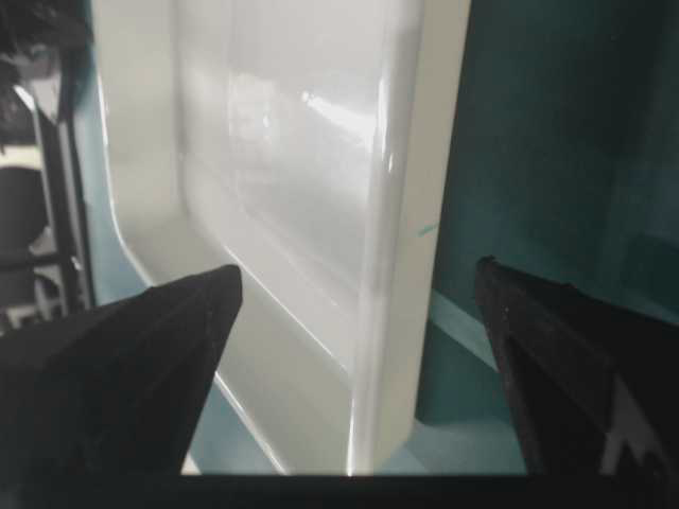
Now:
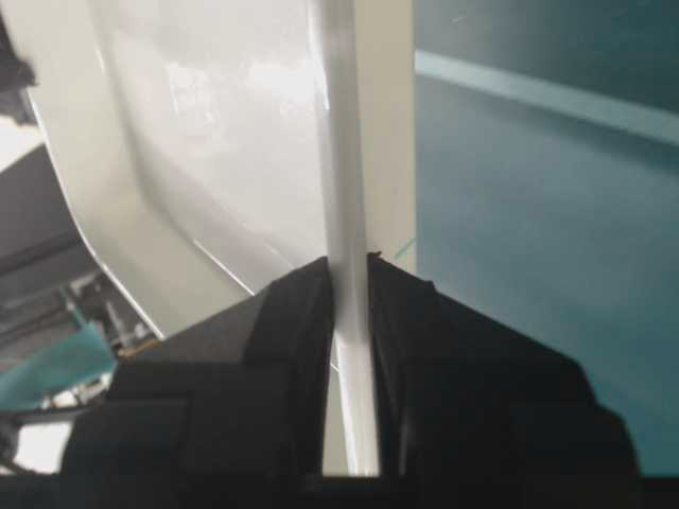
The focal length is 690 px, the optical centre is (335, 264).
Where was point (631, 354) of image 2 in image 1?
out of view
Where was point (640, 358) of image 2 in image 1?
out of view
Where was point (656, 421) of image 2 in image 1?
out of view
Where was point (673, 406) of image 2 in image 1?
out of view
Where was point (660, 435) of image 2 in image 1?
out of view
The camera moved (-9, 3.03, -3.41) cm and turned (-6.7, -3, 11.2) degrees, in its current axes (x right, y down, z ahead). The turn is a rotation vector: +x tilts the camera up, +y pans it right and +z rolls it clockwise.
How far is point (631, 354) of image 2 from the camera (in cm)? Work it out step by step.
In image 1: out of view, so can't triangulate
Estimated depth ≈ 32.9 cm
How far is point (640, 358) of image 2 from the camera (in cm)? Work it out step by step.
In image 1: out of view, so can't triangulate
Estimated depth ≈ 32.6 cm
